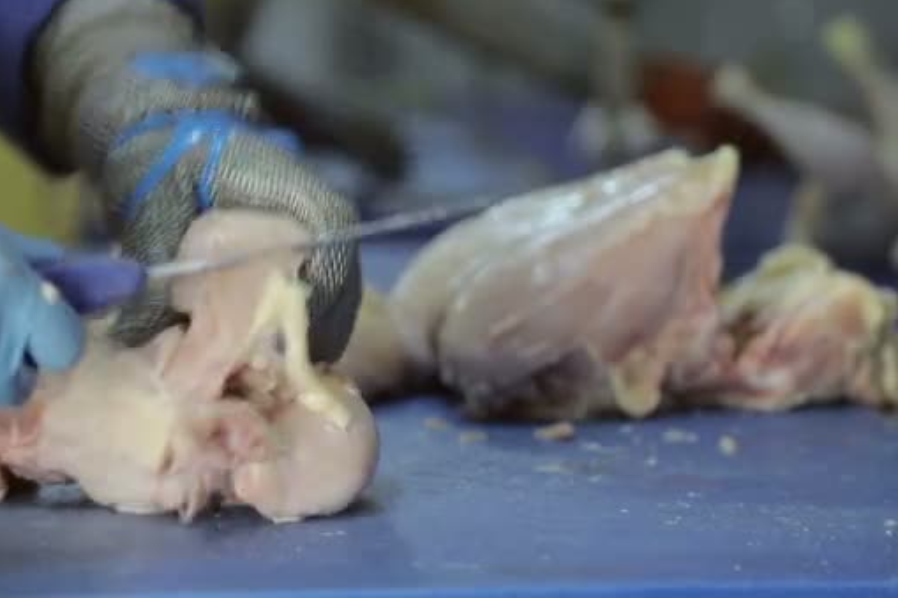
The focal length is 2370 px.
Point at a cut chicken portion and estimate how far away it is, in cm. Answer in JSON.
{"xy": [572, 290], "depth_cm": 118.1}
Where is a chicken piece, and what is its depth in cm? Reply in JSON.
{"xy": [202, 399], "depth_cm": 94.8}
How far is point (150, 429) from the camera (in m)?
0.945
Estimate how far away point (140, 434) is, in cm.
94.6
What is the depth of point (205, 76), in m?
1.068
